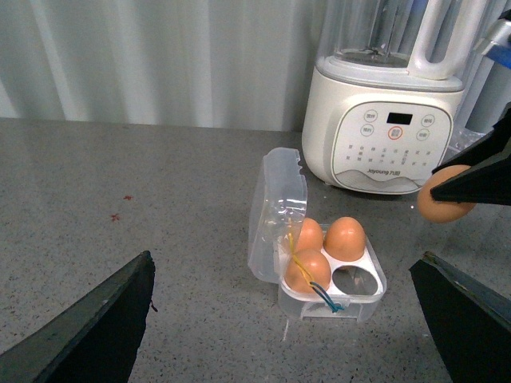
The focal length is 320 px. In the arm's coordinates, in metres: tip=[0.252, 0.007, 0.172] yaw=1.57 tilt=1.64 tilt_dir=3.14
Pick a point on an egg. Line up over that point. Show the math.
Egg: pixel (345, 238)
Spot straight below the gripper: below the image
Error right in the image ~ 0.083 m
Error up in the image ~ 0.177 m
Image right, in the arm's axes = (cos(yaw), sin(yaw)) = (cos(1.57), sin(1.57)) = (0.001, 1.000)
Image up, in the arm's axes = (-sin(yaw), cos(yaw)) = (-1.000, 0.001)
Move = error right * image right + error up * image up = 0.083 * (0.001, 1.000) + 0.177 * (-1.000, 0.001) = (-0.177, 0.083) m
Target = tip + move = (0.252, 0.007) + (-0.177, 0.083) = (0.075, 0.090) m
Distance to move = sqrt((-0.177)**2 + 0.083**2) = 0.195 m
Lined up to begin with (within 0.02 m)? 0.195 >= 0.02, so no
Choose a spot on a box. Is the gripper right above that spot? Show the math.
Box: pixel (357, 287)
Spot straight below the gripper: below the image
Error right in the image ~ 0.090 m
Error up in the image ~ 0.144 m
Image right, in the arm's axes = (cos(yaw), sin(yaw)) = (cos(1.57), sin(1.57)) = (0.001, 1.000)
Image up, in the arm's axes = (-sin(yaw), cos(yaw)) = (-1.000, 0.001)
Move = error right * image right + error up * image up = 0.090 * (0.001, 1.000) + 0.144 * (-1.000, 0.001) = (-0.144, 0.090) m
Target = tip + move = (0.252, 0.007) + (-0.144, 0.090) = (0.108, 0.097) m
Distance to move = sqrt((-0.144)**2 + 0.090**2) = 0.170 m
Lined up (within 0.02 m)? 0.170 >= 0.02, so no
